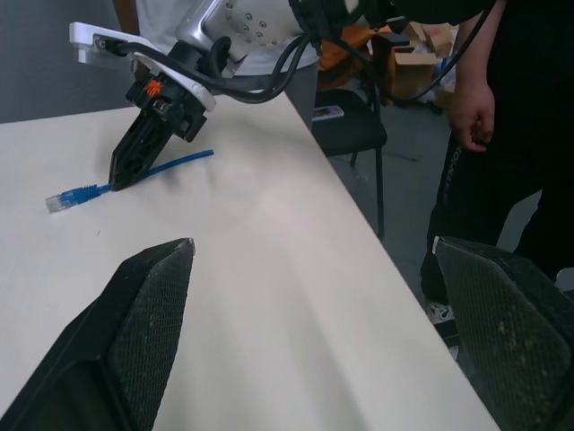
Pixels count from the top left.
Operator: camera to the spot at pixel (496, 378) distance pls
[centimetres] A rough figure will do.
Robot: 7 centimetres
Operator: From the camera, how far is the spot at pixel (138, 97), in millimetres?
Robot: 293 millimetres
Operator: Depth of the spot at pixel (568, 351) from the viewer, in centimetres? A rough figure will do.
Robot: 6 centimetres
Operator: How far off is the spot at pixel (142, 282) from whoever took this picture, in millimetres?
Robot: 71 millimetres
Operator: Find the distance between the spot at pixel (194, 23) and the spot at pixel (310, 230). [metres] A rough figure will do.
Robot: 0.20 metres
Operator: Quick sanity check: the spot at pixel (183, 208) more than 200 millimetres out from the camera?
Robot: yes
